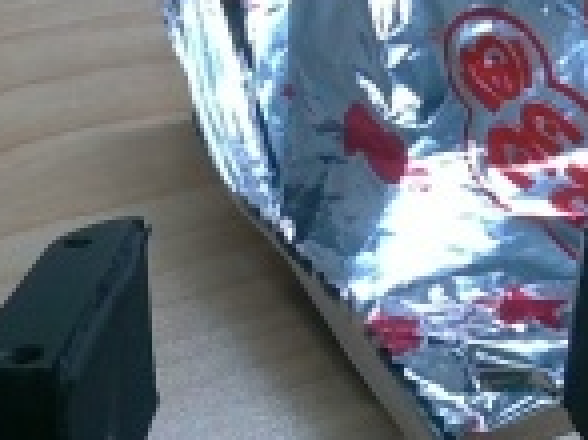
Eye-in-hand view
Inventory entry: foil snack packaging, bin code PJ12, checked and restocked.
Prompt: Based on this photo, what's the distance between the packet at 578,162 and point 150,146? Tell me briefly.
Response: 8.3 centimetres or so.

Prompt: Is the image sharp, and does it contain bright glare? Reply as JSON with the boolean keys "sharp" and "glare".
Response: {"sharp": false, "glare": true}

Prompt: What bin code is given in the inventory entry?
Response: Bin code PJ12

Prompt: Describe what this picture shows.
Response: A crinkled silver foil package with red markings lies on a light wood-grain surface, with black gripper fingers at the left and right edges of the view.

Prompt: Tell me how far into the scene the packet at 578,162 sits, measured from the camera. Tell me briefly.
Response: About 17.1 centimetres from the camera.

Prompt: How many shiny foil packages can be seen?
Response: There is one shiny foil package.

